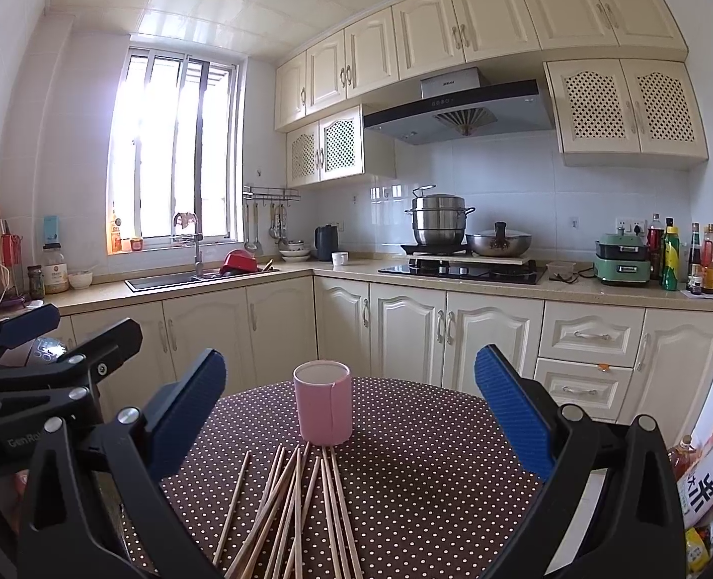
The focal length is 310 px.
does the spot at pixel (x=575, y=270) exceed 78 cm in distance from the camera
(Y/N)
Y
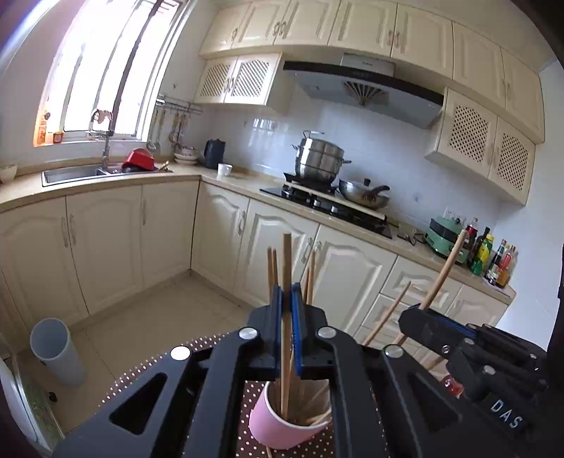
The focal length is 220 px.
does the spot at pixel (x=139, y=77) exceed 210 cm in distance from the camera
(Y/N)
N
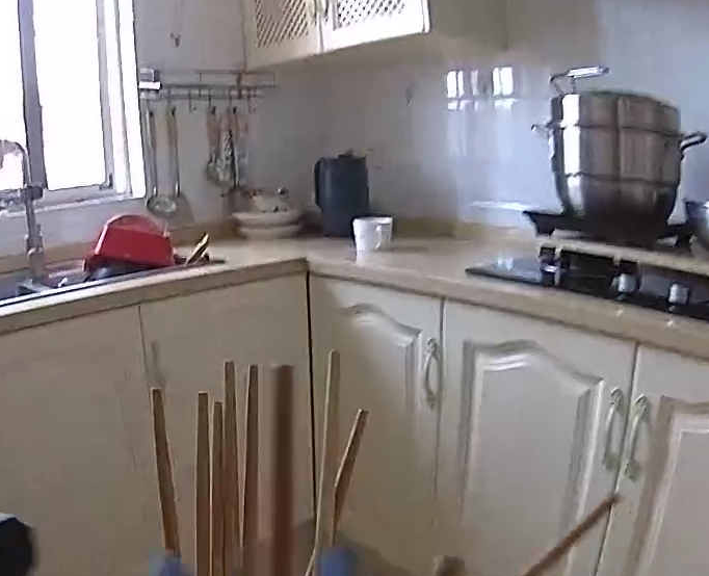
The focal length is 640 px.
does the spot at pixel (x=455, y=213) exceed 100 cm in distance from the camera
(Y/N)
Y
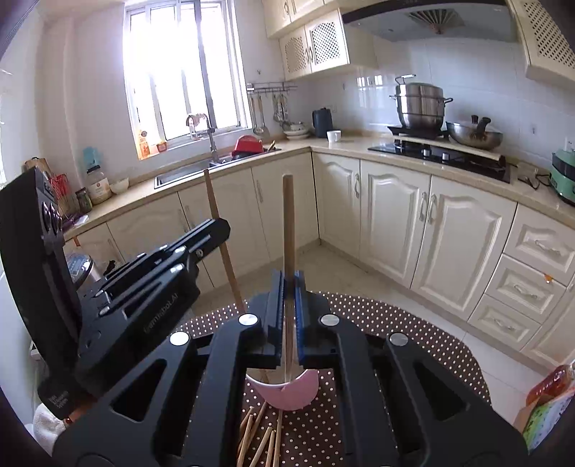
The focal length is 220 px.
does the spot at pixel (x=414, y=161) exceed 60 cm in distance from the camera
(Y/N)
Y
